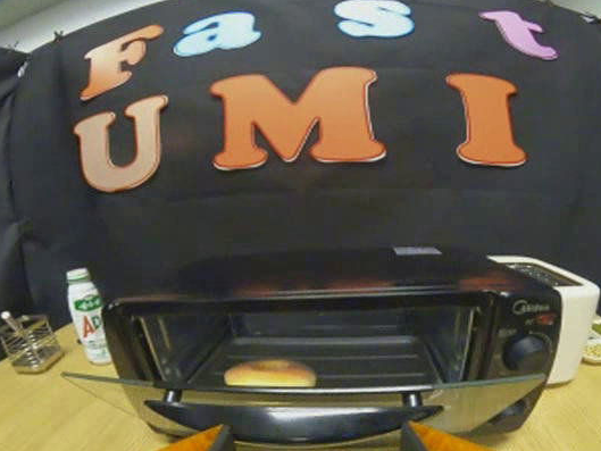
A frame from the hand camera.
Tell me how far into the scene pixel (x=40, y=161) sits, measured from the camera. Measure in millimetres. 943
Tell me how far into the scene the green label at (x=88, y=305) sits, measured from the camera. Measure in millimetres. 569
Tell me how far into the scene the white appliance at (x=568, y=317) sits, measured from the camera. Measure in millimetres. 321
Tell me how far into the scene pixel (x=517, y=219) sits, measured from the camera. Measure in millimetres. 733
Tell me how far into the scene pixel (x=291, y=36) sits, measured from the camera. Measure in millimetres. 784
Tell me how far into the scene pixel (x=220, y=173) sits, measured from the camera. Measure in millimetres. 845
